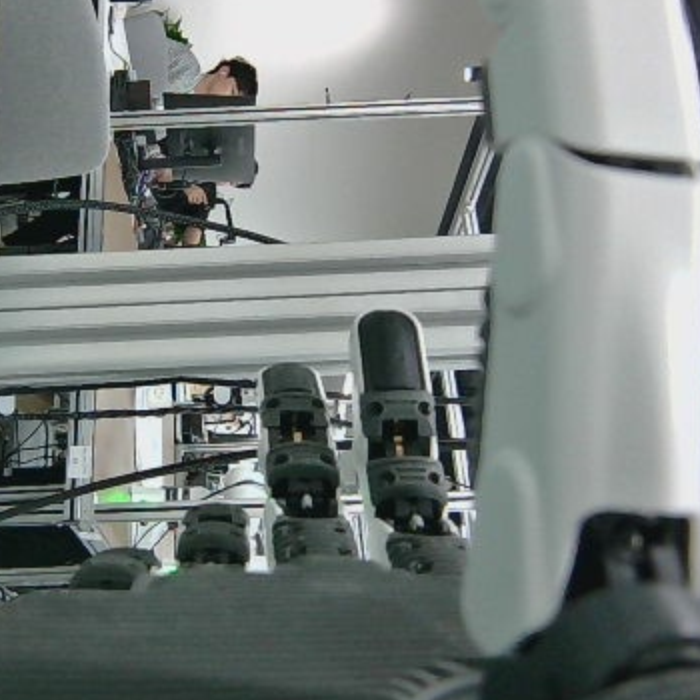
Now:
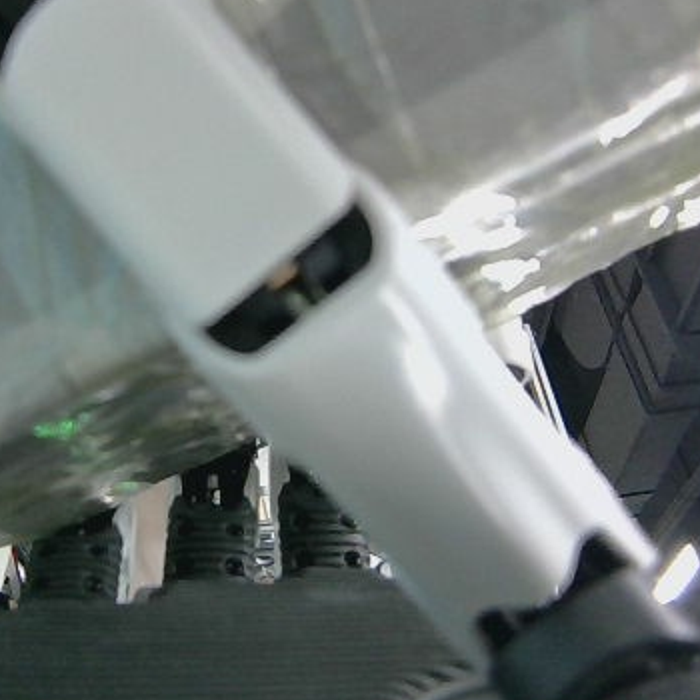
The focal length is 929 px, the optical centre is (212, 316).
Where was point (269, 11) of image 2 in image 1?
out of view
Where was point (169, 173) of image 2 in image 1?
out of view
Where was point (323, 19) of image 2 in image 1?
out of view
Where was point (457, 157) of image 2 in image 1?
out of view
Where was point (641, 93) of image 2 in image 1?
out of view
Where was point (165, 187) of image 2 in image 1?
out of view
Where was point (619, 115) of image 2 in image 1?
out of view
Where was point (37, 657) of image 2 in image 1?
on the gripper
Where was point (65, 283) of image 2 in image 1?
out of view
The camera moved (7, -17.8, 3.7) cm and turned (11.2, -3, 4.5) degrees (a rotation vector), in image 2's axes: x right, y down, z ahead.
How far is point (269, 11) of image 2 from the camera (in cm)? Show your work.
Same point in image 1: out of view, so can't triangulate
Estimated depth: about 7.7 cm
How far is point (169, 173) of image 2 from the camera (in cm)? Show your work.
Same point in image 1: out of view, so can't triangulate
Estimated depth: about 6.6 cm
